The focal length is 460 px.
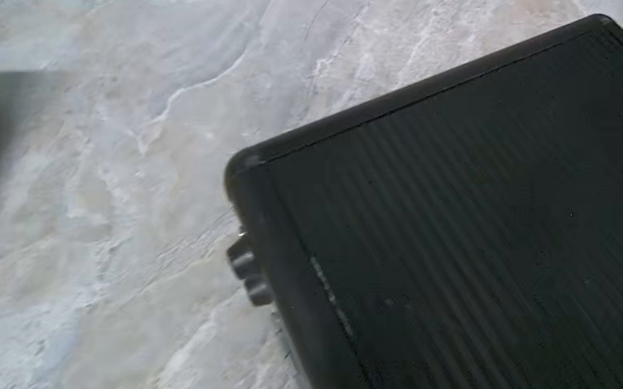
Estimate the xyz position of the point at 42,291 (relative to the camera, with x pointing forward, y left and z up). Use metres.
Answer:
(0.229, 0.106, -0.037)

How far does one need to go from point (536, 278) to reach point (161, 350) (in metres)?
0.151

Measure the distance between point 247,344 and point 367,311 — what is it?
7.4 centimetres

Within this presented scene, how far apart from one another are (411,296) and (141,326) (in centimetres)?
12.0

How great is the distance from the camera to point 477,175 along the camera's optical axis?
0.569 feet

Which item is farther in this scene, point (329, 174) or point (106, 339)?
point (106, 339)

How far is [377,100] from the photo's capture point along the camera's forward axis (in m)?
0.197

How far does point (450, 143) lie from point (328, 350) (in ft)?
0.295

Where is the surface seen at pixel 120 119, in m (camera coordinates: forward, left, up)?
(0.277, 0.095, 0.038)

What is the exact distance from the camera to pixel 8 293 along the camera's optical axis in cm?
22.9

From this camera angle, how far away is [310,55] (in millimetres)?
301

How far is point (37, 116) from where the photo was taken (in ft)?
0.922

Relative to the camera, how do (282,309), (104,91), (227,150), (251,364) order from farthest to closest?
1. (104,91)
2. (227,150)
3. (251,364)
4. (282,309)

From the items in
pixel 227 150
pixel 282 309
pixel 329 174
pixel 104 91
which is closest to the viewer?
pixel 282 309

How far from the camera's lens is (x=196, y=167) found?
0.257m

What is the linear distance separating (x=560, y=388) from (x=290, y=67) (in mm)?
226

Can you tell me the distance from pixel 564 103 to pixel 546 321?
0.099 m

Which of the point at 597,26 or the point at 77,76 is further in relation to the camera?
the point at 77,76

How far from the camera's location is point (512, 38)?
1.008ft

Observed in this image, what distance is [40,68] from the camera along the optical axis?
0.983 ft

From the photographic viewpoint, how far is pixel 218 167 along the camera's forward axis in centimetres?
25.7

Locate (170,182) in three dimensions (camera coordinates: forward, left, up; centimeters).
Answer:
(25.4, 6.5, 0.6)

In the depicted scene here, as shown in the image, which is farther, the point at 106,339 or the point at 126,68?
the point at 126,68
